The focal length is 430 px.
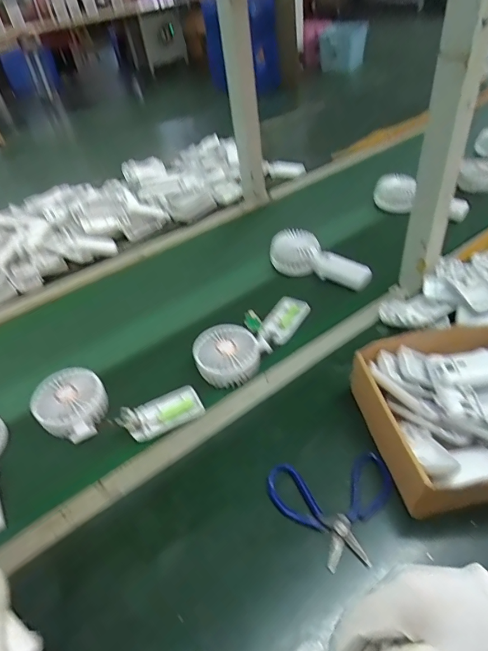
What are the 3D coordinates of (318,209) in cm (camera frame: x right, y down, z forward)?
(19.3, -29.9, 110.0)

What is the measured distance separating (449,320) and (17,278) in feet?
2.47

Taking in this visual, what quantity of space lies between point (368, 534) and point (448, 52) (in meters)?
0.51

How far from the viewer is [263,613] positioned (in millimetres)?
392

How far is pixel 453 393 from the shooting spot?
0.48 m

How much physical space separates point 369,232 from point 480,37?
0.61 metres

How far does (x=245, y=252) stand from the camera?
2.573 ft

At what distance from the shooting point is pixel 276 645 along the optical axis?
14.76 inches

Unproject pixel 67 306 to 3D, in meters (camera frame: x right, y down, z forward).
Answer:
(-0.287, -0.031, 0.694)

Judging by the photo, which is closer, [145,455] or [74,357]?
[145,455]

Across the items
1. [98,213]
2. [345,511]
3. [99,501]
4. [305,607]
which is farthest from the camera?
[98,213]

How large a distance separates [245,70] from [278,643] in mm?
837

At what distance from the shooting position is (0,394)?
2.128ft

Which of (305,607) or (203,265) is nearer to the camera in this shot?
(305,607)

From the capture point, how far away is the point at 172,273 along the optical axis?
75.2 centimetres

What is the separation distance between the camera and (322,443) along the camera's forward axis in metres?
0.51

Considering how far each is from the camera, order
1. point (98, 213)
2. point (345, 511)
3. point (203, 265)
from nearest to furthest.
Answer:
point (345, 511)
point (203, 265)
point (98, 213)

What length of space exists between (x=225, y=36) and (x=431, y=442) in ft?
2.35

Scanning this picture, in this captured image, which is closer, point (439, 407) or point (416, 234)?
point (439, 407)

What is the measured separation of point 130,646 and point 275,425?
10.14 inches

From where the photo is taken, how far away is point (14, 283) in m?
0.80

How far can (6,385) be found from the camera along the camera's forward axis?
0.65m

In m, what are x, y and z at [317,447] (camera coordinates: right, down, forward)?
(0.086, 0.144, 0.501)
